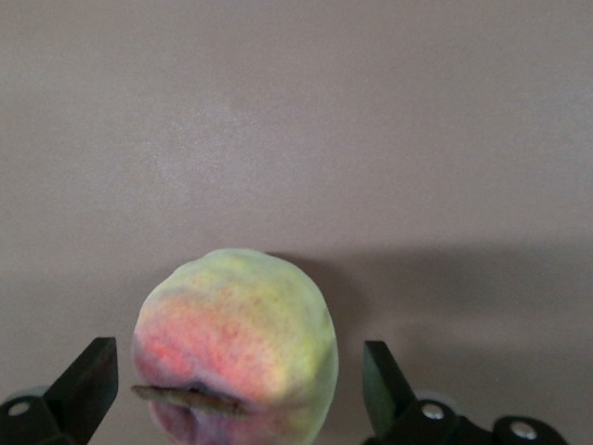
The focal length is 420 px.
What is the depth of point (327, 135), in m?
0.20
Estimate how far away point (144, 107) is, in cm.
21.5
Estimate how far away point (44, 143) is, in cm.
22.2
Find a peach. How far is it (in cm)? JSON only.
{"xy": [236, 352], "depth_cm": 13.4}
